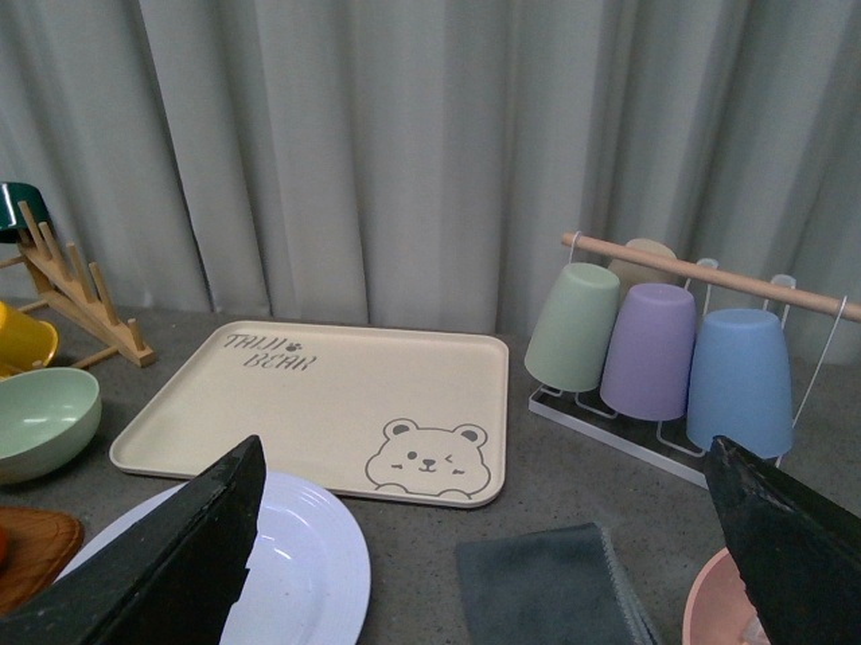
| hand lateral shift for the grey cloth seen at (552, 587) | right: 3.1 inches |
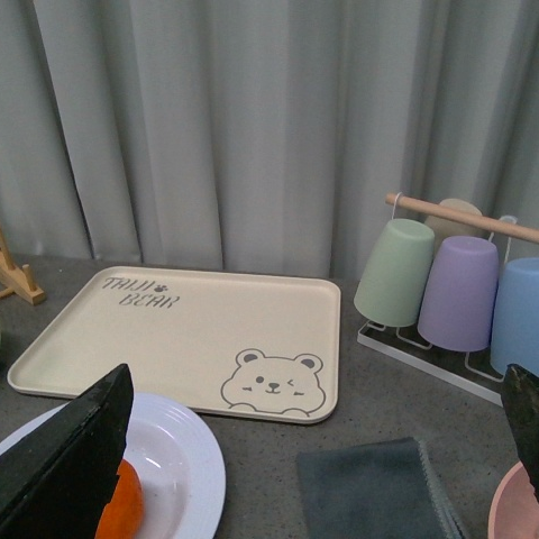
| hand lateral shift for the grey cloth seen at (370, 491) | right: 3.0 inches |
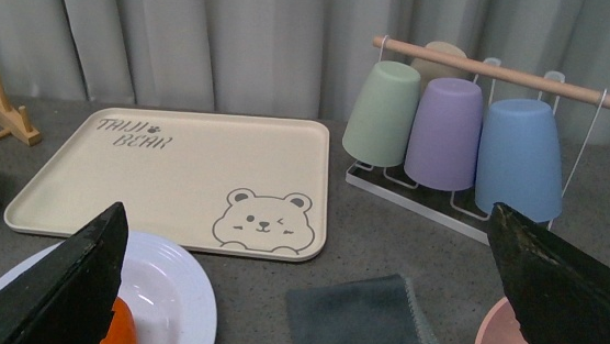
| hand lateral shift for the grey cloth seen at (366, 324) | right: 3.3 inches |
